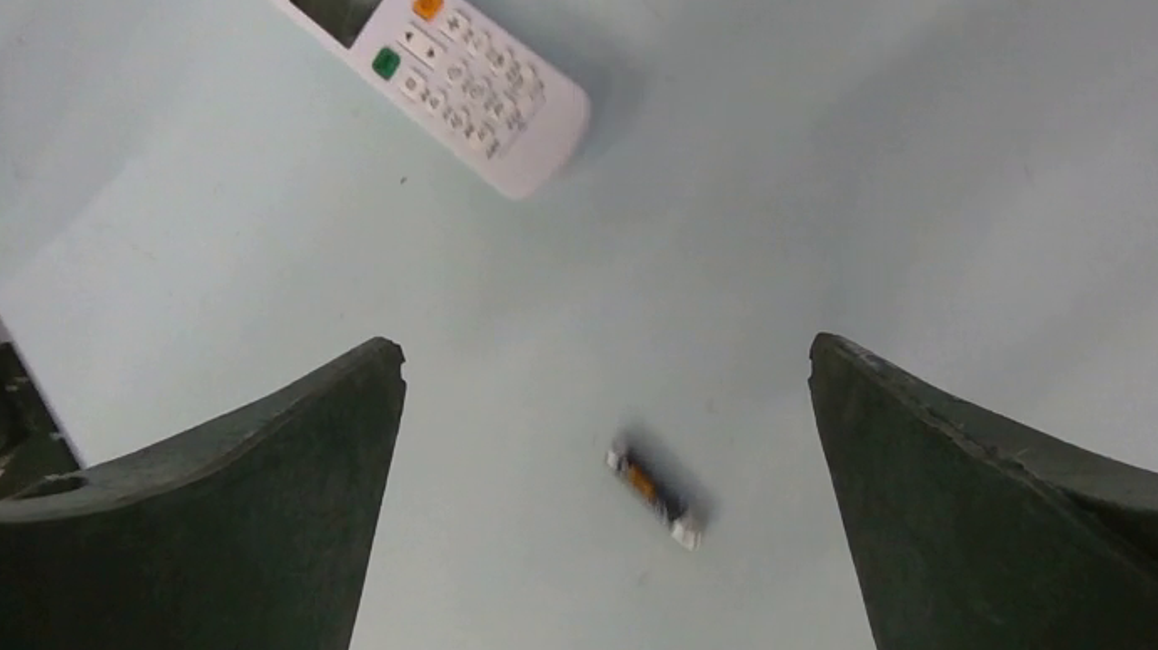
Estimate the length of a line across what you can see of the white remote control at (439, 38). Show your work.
Real size ≈ 4.5 cm
Edge pixels: (393, 100), (467, 2)
Size in pixels = √((467 - 393)² + (100 - 2)²) = 123 px
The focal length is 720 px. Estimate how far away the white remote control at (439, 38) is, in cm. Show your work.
Depth = focal length · real size / size in pixels = 720 · 4.5 / 123 = 26.3 cm
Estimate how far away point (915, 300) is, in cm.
24.1
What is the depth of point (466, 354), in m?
0.276
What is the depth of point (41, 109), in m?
0.329
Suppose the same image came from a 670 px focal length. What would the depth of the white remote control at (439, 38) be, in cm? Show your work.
Depth = focal length · real size / size in pixels = 670 · 4.5 / 123 = 24.5 cm
